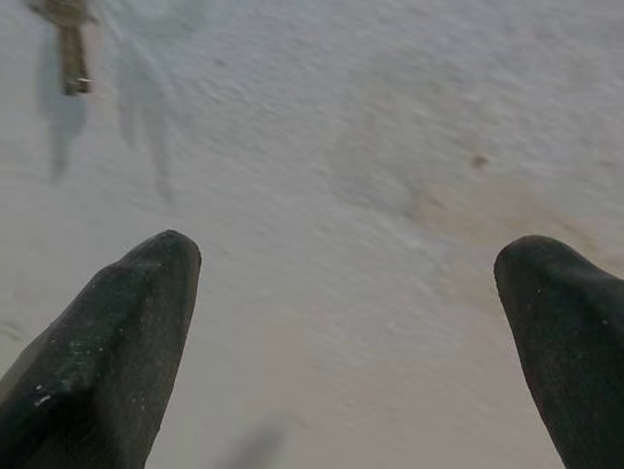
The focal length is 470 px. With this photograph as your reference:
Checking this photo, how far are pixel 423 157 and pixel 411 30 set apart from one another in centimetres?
4.2

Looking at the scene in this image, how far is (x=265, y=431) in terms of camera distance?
0.251 meters

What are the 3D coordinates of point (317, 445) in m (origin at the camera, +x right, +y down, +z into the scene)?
(0.003, 0.109, 0.241)

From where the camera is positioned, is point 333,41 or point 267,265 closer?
point 333,41

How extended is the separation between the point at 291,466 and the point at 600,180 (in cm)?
20.7

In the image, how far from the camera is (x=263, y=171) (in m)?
0.186

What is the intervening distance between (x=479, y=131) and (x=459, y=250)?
44 millimetres

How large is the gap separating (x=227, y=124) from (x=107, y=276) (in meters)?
0.119

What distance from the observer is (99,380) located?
0.058 meters

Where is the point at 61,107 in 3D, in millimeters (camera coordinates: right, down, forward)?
(-112, -57, 203)

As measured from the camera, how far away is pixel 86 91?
0.640ft

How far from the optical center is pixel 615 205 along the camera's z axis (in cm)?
14.7

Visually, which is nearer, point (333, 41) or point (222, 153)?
point (333, 41)

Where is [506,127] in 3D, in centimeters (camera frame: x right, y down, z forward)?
(6.2, -3.4, 14.9)

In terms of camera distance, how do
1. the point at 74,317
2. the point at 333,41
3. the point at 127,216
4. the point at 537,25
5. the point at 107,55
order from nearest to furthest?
1. the point at 74,317
2. the point at 537,25
3. the point at 333,41
4. the point at 107,55
5. the point at 127,216

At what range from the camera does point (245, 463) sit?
0.267 meters

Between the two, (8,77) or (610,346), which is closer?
(610,346)

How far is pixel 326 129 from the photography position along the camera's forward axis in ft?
0.555

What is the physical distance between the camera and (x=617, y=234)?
0.493ft

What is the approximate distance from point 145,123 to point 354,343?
130 mm

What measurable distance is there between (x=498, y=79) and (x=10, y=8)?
0.637ft

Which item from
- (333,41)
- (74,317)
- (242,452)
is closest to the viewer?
(74,317)

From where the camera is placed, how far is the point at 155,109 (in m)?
0.189
